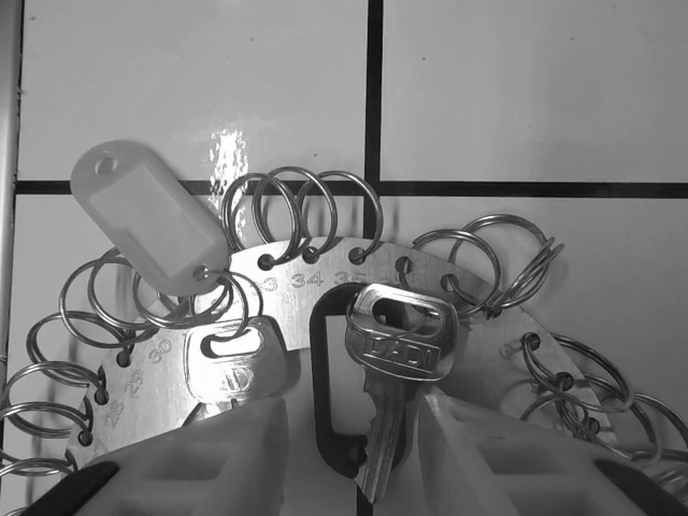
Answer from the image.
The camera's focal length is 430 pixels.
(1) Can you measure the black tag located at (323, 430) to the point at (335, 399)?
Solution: 0.8 cm
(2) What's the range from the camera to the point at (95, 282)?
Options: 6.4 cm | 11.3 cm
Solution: 11.3 cm
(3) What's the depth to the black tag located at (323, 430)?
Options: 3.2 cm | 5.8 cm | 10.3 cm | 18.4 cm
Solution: 10.3 cm
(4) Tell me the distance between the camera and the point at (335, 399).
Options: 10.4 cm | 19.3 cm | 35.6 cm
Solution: 10.4 cm
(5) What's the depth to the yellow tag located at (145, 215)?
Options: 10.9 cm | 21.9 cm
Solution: 10.9 cm
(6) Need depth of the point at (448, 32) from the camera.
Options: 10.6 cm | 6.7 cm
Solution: 10.6 cm
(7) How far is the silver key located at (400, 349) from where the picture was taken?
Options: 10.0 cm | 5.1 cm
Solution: 10.0 cm
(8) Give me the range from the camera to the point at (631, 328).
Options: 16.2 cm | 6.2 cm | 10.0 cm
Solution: 10.0 cm
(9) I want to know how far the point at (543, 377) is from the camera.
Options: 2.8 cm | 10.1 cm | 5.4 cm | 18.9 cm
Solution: 10.1 cm
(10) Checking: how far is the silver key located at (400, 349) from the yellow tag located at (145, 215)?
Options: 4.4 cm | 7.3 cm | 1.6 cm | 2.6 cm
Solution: 7.3 cm
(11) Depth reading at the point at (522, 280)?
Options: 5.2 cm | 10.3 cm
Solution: 10.3 cm
